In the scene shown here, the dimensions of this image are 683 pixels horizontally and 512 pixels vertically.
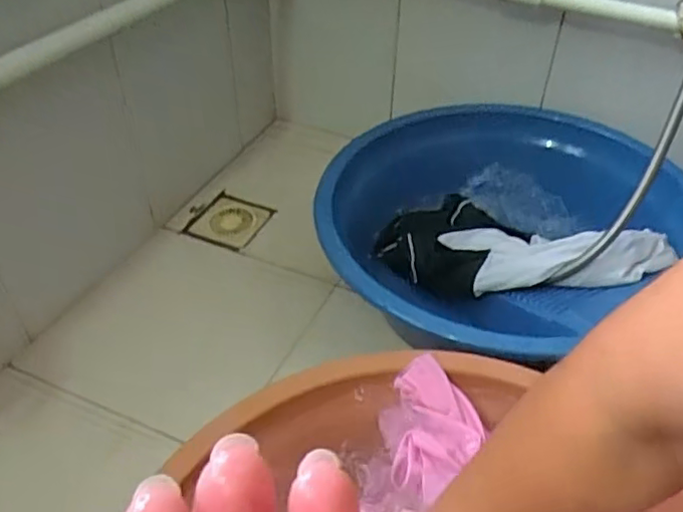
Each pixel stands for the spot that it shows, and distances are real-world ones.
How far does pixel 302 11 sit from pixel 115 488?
857 millimetres

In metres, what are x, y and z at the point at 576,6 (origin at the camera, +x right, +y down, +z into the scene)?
(0.319, -0.340, 0.840)

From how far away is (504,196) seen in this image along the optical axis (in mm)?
988

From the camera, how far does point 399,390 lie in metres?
0.583

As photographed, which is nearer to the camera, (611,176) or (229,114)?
(611,176)

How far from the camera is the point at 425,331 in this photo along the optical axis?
63.6cm

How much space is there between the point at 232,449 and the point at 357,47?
123.2 cm

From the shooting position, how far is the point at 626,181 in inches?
35.94

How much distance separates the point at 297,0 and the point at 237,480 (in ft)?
3.664

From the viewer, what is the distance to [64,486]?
0.690m

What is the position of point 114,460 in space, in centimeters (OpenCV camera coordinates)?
(-25.1, 22.6, 70.7)

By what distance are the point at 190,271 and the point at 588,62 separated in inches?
26.44

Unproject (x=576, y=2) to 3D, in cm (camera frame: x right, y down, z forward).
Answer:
(31.8, -34.4, 83.6)

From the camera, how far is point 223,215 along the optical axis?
1036mm

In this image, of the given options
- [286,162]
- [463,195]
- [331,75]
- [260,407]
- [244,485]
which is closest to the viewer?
[244,485]

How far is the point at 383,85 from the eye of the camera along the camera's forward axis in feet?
4.623

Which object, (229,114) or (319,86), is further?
(319,86)

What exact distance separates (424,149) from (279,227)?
0.263m

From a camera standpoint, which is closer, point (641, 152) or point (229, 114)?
point (641, 152)

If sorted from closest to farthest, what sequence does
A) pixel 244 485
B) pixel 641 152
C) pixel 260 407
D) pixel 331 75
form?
1. pixel 244 485
2. pixel 260 407
3. pixel 641 152
4. pixel 331 75

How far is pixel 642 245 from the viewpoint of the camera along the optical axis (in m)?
0.721

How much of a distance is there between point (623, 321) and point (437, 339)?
0.337 metres

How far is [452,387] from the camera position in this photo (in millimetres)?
570
